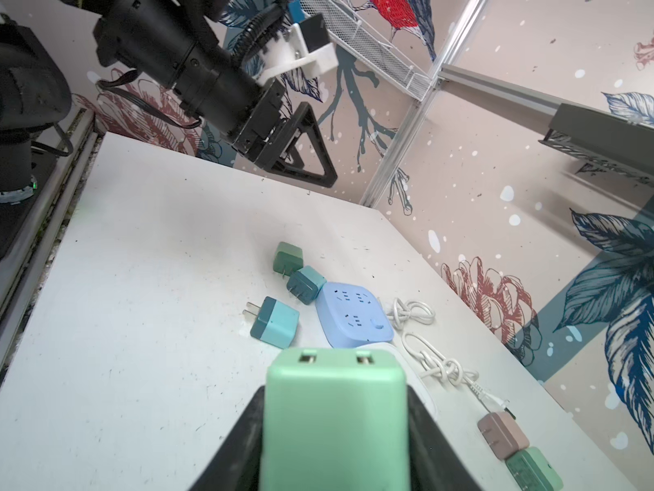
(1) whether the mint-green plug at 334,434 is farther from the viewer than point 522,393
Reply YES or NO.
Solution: NO
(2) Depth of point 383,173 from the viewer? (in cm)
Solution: 90.2 centimetres
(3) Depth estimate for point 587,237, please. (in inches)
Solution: 19.9 inches
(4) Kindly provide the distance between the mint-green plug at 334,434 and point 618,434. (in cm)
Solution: 65.7 centimetres
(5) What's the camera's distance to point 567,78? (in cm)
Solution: 55.1 centimetres
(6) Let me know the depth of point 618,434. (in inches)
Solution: 17.5 inches
